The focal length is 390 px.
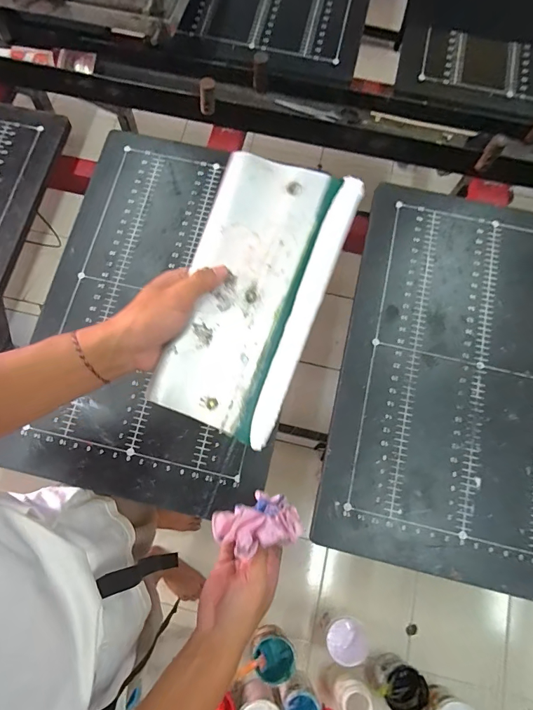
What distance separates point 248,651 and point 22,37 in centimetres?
149.2

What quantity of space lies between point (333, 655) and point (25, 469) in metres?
1.028

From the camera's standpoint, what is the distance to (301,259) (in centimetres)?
36.6

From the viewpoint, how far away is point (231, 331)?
0.368 m

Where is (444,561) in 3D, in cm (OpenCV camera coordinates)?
(23.4, 28.0, 52.2)

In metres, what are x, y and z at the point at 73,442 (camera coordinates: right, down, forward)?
(-0.278, 0.129, 0.530)

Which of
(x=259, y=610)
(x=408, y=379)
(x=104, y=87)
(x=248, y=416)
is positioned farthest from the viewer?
(x=104, y=87)

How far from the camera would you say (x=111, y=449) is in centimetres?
53.2

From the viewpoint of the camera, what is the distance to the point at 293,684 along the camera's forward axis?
1.003m

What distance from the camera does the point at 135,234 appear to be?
64.1 cm

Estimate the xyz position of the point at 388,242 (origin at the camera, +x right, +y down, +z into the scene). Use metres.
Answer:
(0.189, -0.174, 0.665)

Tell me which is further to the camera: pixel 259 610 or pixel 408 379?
pixel 408 379

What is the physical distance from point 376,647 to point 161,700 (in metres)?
1.063

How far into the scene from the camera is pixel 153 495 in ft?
1.692

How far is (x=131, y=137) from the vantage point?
2.324 feet

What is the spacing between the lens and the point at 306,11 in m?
0.782

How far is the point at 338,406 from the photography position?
590 millimetres

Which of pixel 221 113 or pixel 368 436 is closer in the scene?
pixel 368 436

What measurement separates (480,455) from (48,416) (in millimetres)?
619

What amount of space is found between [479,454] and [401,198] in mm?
418

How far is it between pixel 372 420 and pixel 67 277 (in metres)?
0.521

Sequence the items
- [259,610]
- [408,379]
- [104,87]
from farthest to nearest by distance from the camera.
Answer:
[104,87] > [408,379] > [259,610]

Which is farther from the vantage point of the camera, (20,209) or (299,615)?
(299,615)
